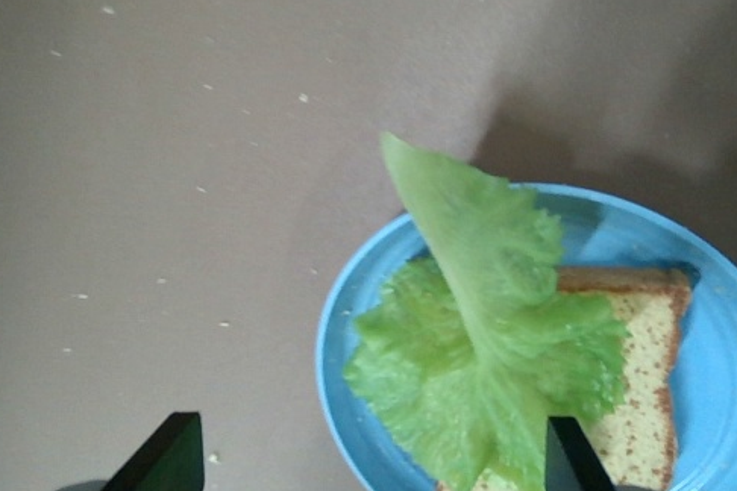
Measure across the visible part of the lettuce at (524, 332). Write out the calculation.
Actual size ≈ 9.2 cm
Endpoints: (374, 308), (621, 348)
Apparent size = √((621 - 374)² + (348 - 308)²) = 250 px
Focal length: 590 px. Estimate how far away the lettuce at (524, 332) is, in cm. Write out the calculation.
Depth = focal length × actual size / apparent size = 590 × 9.2 / 250 = 21.7 cm
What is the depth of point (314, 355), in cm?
30.0
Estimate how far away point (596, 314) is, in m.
0.20
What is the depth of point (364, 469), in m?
0.28
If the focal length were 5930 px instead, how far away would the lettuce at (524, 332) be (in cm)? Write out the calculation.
Depth = focal length × actual size / apparent size = 5930 × 9.2 / 250 = 218.2 cm
